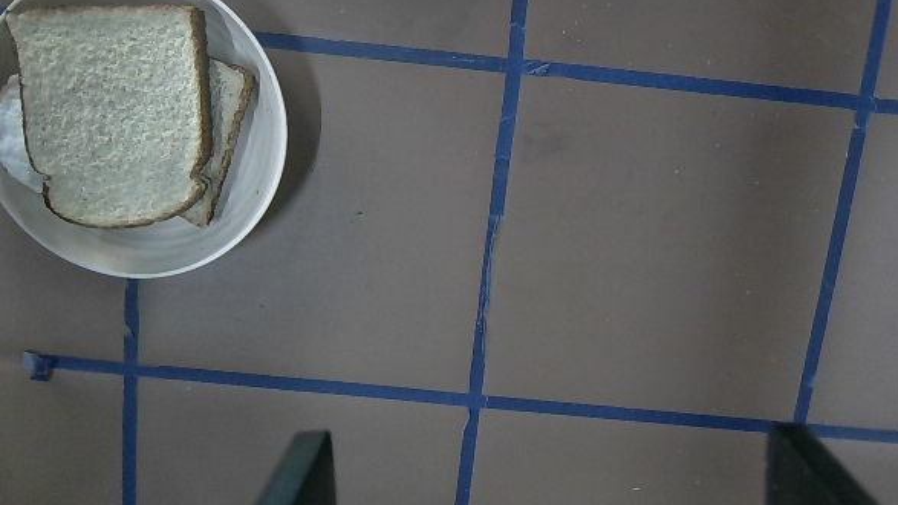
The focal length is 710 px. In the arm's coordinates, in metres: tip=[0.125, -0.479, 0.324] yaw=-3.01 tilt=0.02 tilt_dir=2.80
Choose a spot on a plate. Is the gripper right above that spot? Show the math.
Plate: pixel (172, 247)
Spot straight below the gripper: (502, 213)
Error right in the picture ≈ -0.221 m
Error up in the picture ≈ -0.013 m
Picture right, in the arm's axes = (cos(yaw), sin(yaw)) = (cos(-3.01), sin(-3.01)) = (-0.991, -0.131)
Picture up, in the arm's axes = (-sin(yaw), cos(yaw)) = (0.131, -0.991)
Move = error right × picture right + error up × picture up = -0.221 × (-0.991, -0.131) + (-0.013) × (0.131, -0.991) = (0.217, 0.042) m
New position = tip + move = (0.125, -0.479) + (0.217, 0.042) = (0.342, -0.437) m
Distance to move = √(0.217² + 0.042²) = 0.221 m
Lined up (within 0.02 m)? 0.221 ≥ 0.02, so no
